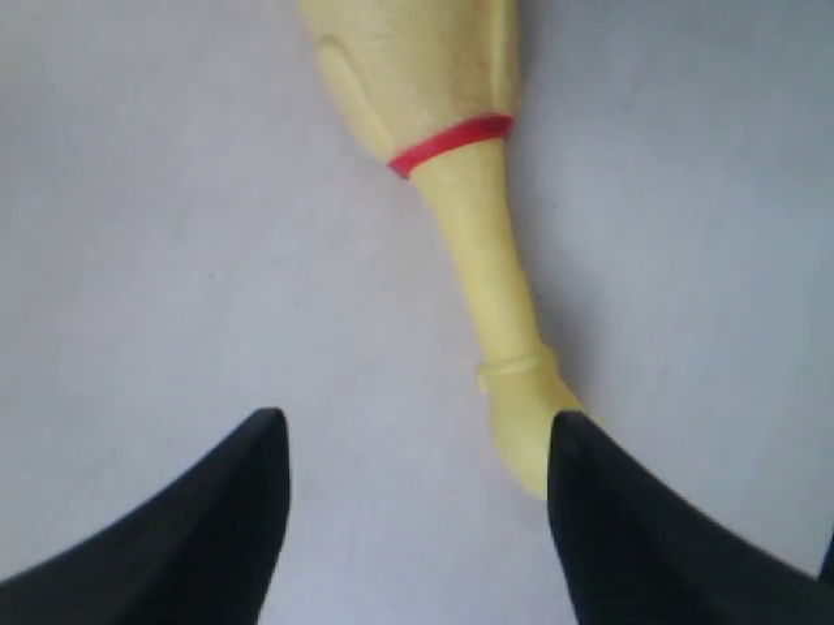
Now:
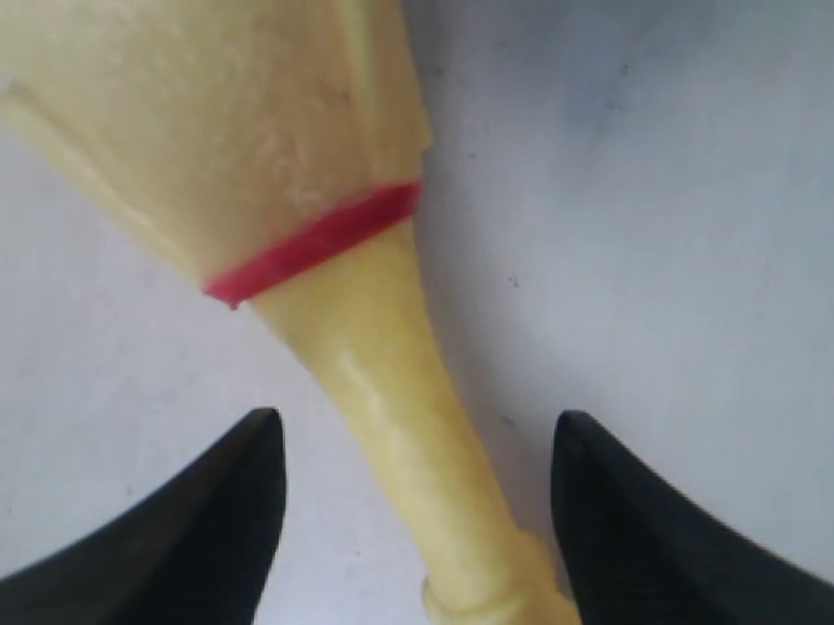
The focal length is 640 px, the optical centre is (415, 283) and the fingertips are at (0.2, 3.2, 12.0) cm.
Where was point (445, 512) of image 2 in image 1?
[499, 301]
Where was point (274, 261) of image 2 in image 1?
[434, 141]
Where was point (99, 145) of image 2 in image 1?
[366, 72]
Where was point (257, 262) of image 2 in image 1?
[425, 140]
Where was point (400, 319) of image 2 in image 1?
[493, 188]
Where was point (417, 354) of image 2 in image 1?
[498, 211]
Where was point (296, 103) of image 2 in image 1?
[463, 63]
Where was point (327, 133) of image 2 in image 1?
[475, 81]
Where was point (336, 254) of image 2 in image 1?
[467, 144]
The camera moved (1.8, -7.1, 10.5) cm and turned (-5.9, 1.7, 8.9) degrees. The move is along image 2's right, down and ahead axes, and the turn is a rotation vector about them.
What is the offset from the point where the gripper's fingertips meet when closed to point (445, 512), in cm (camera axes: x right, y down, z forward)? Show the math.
Same point in image 1: (499, 301)
Lens distortion: small
Corrected for the turn = (499, 301) rotated by (5.9, -1.7, -8.9) degrees = (477, 224)
Parallax in y = 224 - 512 = -288 px
Pixels from centre = 224 - 283 = -59 px
Depth = (focal length · move down - pixels from centre · move ahead) / parallax = (640 · (-7.1) - (-59) · 10.5) / (-288) = (-4544 - (-619.5)) / (-288) = -3924.5 / (-288) = 13.6 cm
Right of the camera = (x - centre x) · depth / focal length = (445 - 415) · 13.6 / 640 = 0.6 cm
Down from the camera = (y - centre y) · depth / focal length = (512 - 283) · 13.6 / 640 = 4.9 cm
Offset = (right, down, depth) - fingertips = (0.6, 4.9, 13.6) - (0.2, 3.2, 12.0) = (0.4, 1.7, 1.6) cm
If I closed now, would that point be between the fingertips? no
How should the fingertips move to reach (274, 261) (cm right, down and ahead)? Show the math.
Same point in image 1: (434, 141)
Lens distortion: small
Corrected for the turn = (434, 141) rotated by (5.9, -1.7, -8.9) degrees = (387, 70)
Parallax in y = 70 - 261 = -191 px
Pixels from centre = 70 - 283 = -213 px
Depth = (focal length · move down - pixels from centre · move ahead) / parallax = (640 · (-7.1) - (-213) · 10.5) / (-191) = (-4544 - (-2236.5)) / (-191) = -2307.5 / (-191) = 12.1 cm
Right of the camera = (x - centre x) · depth / focal length = (274 - 415) · 12.1 / 640 = -2.7 cm
Down from the camera = (y - centre y) · depth / focal length = (261 - 283) · 12.1 / 640 = -0.4 cm
Offset = (right, down, depth) - fingertips = (-2.7, -0.4, 12.1) - (0.2, 3.2, 12.0) = (-2.9, -3.6, 0.1) cm
If I closed now, would that point be between the fingertips? no
